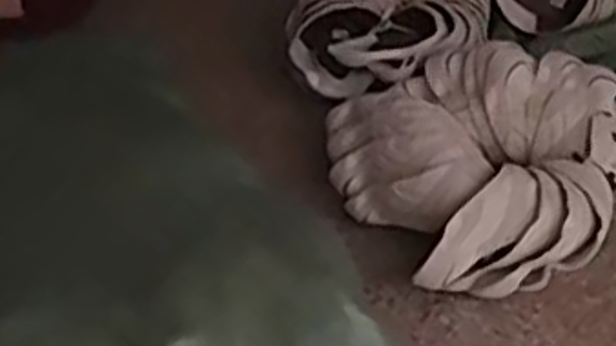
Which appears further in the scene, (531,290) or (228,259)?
(531,290)

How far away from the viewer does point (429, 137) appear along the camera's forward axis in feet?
4.139

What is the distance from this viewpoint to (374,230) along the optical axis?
129.6 cm

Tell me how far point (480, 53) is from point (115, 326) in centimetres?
73.0

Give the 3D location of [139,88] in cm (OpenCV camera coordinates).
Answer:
(-17.6, -9.1, 110.6)

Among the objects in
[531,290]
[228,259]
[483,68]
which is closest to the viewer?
[228,259]

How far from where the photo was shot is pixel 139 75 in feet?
3.680

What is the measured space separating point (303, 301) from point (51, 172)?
0.836 feet

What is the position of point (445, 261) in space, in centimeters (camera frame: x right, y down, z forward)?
(15.7, 10.1, 114.8)

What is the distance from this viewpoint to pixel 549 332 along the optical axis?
1.156 metres

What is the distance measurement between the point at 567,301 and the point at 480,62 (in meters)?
0.354

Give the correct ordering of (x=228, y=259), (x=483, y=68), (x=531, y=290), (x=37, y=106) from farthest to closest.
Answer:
1. (x=483, y=68)
2. (x=531, y=290)
3. (x=37, y=106)
4. (x=228, y=259)

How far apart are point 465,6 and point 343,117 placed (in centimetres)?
36.8

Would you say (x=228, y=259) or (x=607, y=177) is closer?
(x=228, y=259)

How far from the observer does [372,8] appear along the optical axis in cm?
156.3

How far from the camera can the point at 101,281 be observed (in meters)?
0.822

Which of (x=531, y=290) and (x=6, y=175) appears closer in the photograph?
(x=6, y=175)

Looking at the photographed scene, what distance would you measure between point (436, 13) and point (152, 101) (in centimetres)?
54.8

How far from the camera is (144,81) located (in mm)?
1127

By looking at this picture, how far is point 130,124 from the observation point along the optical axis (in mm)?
1030

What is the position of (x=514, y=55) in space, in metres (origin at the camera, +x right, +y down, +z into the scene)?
(0.280, -0.159, 1.344)

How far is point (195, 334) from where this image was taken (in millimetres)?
812

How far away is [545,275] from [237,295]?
49.6 centimetres
